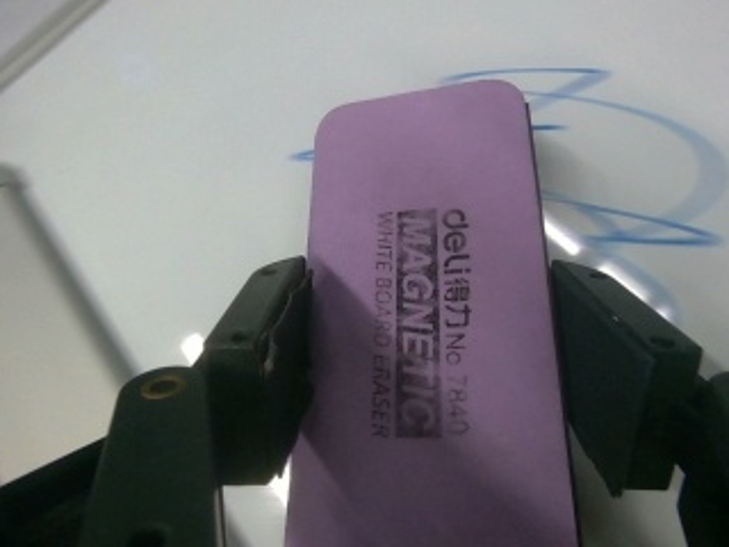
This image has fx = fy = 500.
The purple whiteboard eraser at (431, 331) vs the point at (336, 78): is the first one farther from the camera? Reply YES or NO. NO
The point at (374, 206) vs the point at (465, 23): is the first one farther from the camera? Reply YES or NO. NO
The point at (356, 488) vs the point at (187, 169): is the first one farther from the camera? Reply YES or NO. NO
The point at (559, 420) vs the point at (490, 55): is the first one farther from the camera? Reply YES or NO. NO
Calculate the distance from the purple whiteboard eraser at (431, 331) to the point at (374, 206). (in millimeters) around 27 mm
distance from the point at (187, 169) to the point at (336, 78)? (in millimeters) around 59 mm
